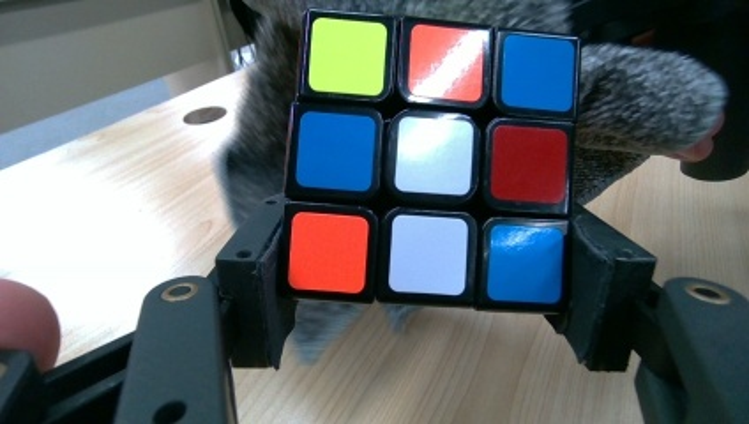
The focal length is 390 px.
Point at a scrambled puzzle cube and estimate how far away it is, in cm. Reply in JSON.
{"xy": [428, 189], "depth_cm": 8.4}
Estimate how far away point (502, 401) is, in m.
0.176
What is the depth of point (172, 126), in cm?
42.8
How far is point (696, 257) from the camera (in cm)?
24.1
